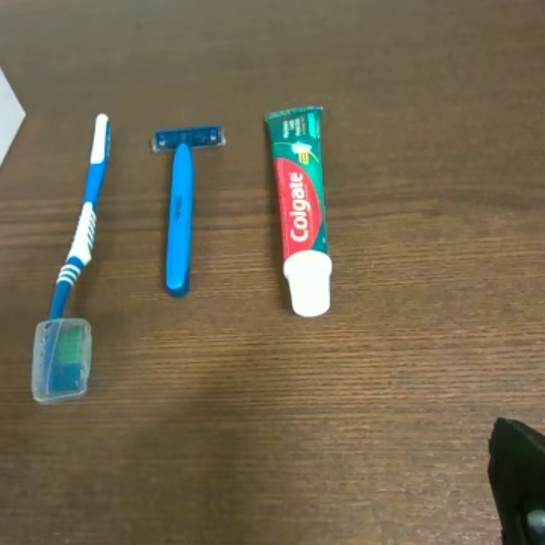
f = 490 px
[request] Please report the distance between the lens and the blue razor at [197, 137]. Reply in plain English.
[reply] Close to 0.30m.
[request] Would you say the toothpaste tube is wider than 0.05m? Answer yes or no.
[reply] No
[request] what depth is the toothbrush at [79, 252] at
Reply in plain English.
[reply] 0.25m from the camera.
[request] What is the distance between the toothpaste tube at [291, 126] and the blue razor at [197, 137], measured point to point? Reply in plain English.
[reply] 0.06m or so.
